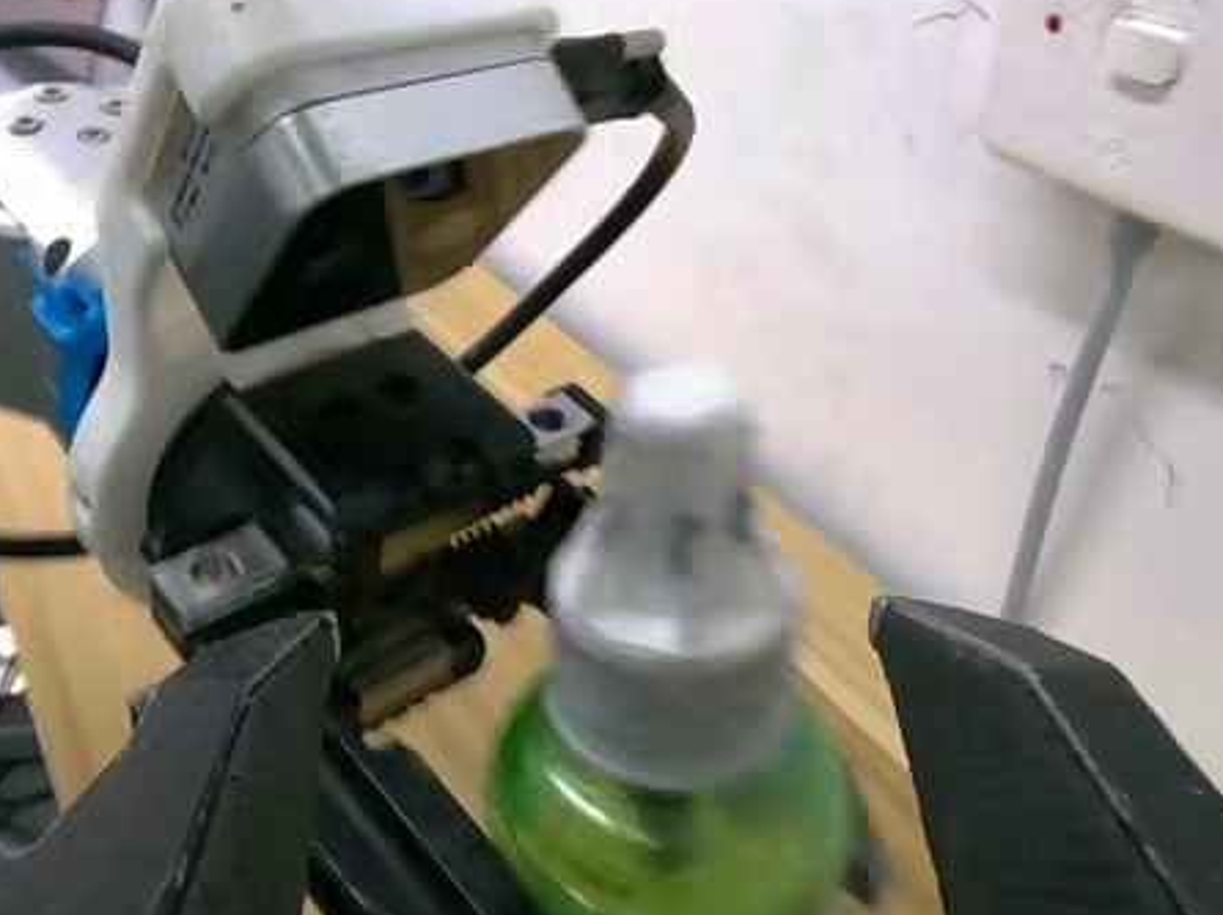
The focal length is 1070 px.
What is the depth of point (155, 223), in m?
0.139
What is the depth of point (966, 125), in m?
0.316
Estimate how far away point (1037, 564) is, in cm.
36.0
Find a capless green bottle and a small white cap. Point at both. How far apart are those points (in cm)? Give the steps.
Capless green bottle: pixel (671, 847), depth ≈ 12.8 cm
Small white cap: pixel (671, 600), depth ≈ 11.6 cm
Difference across the image ≈ 3.0 cm
Depth difference = 12.8 − 11.6 = 1.2 cm
Straight-line distance = √(difference across the image² + depth difference²) = √(3.0² + 1.2²) = 3.2 cm
